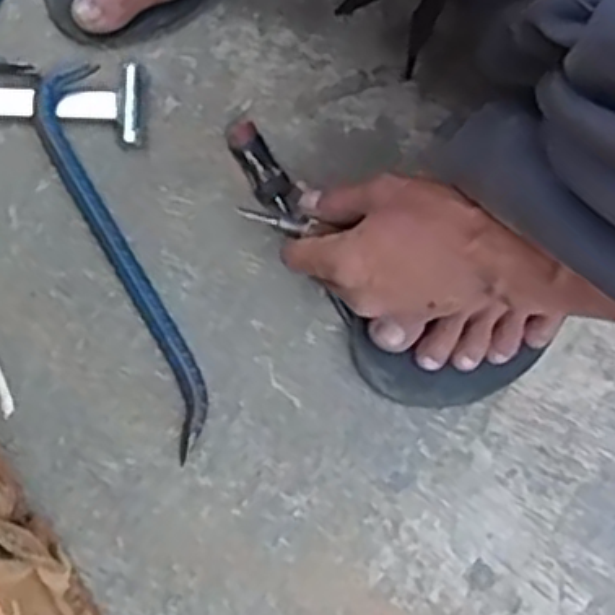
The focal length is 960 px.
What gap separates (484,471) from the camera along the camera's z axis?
2.073 feet

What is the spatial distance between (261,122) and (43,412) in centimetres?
24.3

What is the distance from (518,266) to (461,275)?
3.3cm

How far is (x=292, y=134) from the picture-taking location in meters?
0.656

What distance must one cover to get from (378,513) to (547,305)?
187mm

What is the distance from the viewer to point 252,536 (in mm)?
618

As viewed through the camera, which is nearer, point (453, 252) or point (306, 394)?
point (453, 252)

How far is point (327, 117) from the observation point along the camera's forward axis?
0.660m

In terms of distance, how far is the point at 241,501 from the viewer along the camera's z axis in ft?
2.028

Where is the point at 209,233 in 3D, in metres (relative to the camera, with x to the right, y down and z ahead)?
(-0.067, -0.050, 0.640)

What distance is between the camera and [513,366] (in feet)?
2.066

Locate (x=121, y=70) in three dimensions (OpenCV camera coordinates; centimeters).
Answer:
(-13.0, -16.5, 64.6)

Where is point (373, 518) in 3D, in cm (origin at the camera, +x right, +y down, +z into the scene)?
(4.0, 13.0, 62.3)

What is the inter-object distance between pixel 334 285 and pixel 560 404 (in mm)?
186

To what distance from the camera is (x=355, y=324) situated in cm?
62.6

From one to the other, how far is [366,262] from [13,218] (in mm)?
253

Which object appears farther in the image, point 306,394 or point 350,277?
point 306,394

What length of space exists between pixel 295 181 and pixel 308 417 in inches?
6.19

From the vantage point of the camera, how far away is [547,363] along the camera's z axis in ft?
2.124

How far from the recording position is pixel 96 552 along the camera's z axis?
1.988 ft

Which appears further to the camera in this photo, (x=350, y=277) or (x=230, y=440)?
(x=230, y=440)
